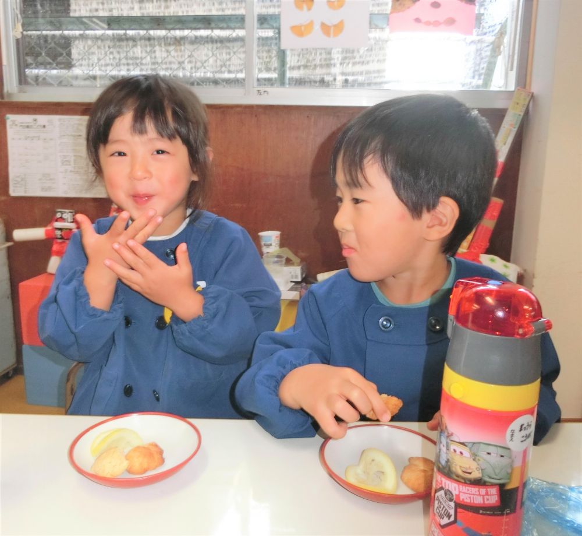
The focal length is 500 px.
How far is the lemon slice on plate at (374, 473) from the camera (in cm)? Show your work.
Edges: (345, 473), (397, 473)
Physical size ≈ 6.3 cm
Size in the image = 397 − 345 = 52 px
Distance from the camera = focal length × physical size / size in the image = 500 × 6.3 / 52 = 60.6 cm
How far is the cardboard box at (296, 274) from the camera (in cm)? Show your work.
Edges: (285, 269), (306, 269)
Physical size ≈ 8.3 cm
Size in the image = 306 − 285 = 21 px
Distance from the camera = focal length × physical size / size in the image = 500 × 8.3 / 21 = 197.6 cm
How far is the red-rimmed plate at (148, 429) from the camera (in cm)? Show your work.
Edges: (69, 462), (201, 436)
Physical size ≈ 18.2 cm
Size in the image = √((201 − 69)² + (462 − 436)²) = 135 px
Distance from the camera = focal length × physical size / size in the image = 500 × 18.2 / 135 = 67.4 cm
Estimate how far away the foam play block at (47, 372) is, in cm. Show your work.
Edges: (43, 345), (43, 405)
Physical size ≈ 25.3 cm
Size in the image = 405 − 345 = 60 px
Distance from the camera = focal length × physical size / size in the image = 500 × 25.3 / 60 = 210.8 cm
